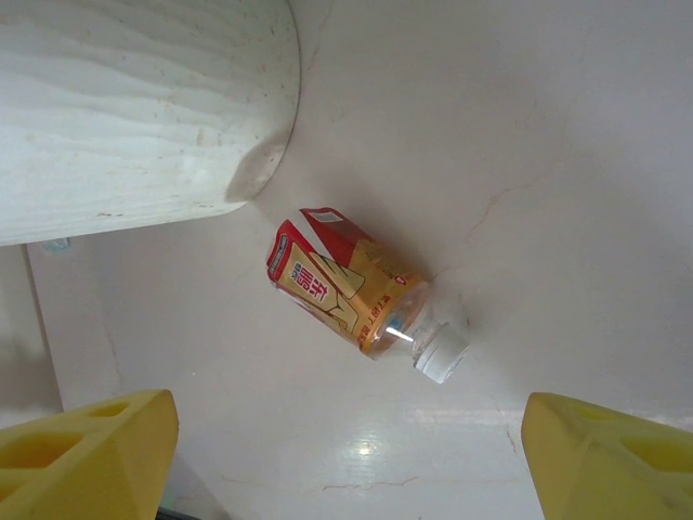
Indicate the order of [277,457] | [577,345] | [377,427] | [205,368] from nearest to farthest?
[577,345] → [377,427] → [277,457] → [205,368]

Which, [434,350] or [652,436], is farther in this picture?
[434,350]

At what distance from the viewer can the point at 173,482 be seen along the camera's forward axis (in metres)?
0.489

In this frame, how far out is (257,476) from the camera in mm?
399

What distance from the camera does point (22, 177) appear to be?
19.0 centimetres

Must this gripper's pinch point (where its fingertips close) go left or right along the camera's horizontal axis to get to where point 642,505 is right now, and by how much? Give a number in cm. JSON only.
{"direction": "right", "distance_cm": 4.0}

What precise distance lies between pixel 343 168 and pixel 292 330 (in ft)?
0.452

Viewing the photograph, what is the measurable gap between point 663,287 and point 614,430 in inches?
6.71

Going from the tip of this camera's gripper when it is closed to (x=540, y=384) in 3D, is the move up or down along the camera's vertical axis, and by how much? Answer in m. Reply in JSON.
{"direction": "down", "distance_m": 0.037}

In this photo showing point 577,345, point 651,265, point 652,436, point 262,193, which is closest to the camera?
point 652,436

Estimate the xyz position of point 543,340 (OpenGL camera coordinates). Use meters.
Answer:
(0.112, -0.045, -0.238)

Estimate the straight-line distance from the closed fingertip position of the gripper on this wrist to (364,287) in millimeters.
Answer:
149

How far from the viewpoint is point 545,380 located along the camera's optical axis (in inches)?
9.47

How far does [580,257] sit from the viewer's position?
0.729 feet

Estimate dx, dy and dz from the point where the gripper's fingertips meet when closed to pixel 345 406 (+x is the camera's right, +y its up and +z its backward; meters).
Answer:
(0.000, -0.079, -0.232)

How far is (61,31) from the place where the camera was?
17.5 centimetres

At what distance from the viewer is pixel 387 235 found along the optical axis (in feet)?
0.942

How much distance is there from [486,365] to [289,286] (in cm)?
13.0

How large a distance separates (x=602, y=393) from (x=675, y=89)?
15.3 cm

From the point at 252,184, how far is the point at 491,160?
18.0 cm

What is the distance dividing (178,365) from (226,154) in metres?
0.268

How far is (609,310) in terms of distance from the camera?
0.218m

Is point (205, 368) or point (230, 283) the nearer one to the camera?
point (230, 283)

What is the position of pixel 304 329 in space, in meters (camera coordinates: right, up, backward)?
(-0.032, -0.056, -0.340)

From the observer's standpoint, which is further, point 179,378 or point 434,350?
point 179,378

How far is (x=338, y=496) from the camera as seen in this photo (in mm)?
343

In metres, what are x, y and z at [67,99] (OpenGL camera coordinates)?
(-0.122, 0.071, -0.186)
